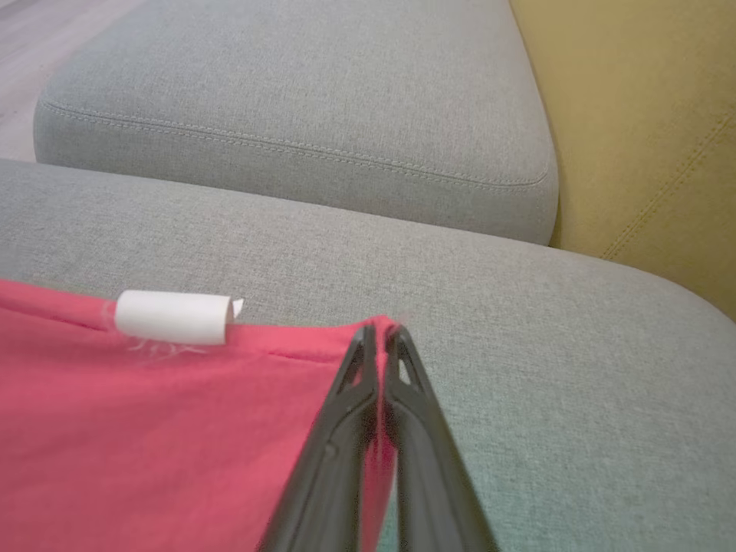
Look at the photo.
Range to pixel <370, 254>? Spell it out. Twenty-three centimetres.
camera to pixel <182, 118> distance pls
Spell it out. Thirty-five centimetres.
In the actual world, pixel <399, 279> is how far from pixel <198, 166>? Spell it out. Twenty-five centimetres.
